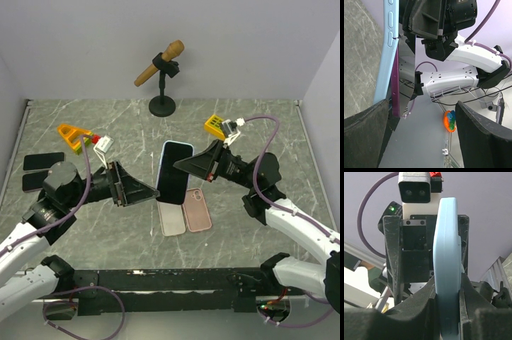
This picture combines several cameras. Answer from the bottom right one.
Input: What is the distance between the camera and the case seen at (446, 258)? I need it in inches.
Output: Around 3.5 in.
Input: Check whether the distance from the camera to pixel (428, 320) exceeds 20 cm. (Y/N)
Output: N
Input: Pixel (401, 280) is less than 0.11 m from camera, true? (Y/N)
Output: N
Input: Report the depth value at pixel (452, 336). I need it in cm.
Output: The camera is 10.9 cm from pixel (452, 336).
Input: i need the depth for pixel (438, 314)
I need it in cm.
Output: Somewhere near 10.7 cm.
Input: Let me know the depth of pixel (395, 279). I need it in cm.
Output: 23.1 cm or so.
